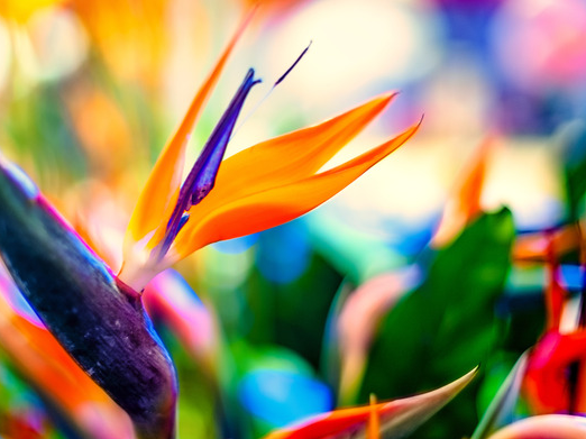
[request] Given 22 centimeters, is the orange petal seen at 277,201 nearer the camera than that?
[reply] No
[request] Kindly provide the distance between the orange petal seen at 277,201 and the spot at 263,52. Use a full sentence.
[reply] The actual distance between the orange petal seen at 277,201 and the spot at 263,52 is close to 7.9 centimeters.
[request] The spot at 388,207 and the spot at 545,155: distance? Use a full sentence.
[reply] In the real scene, the spot at 388,207 and the spot at 545,155 are separated by 6.3 centimeters, point to point.
[request] Guess how far the spot at 388,207 is from the lens. Use a full sentence.
[reply] The depth at the spot at 388,207 is 36.1 centimeters.
[request] Need depth of the spot at 263,52 from the camera. Use a full sentence.
[reply] The spot at 263,52 has a depth from the camera of 35.9 centimeters.
[request] what depth is the spot at 405,58 at
Use a full sentence.
[reply] From the viewpoint of this photo, the spot at 405,58 is 36.2 centimeters away.
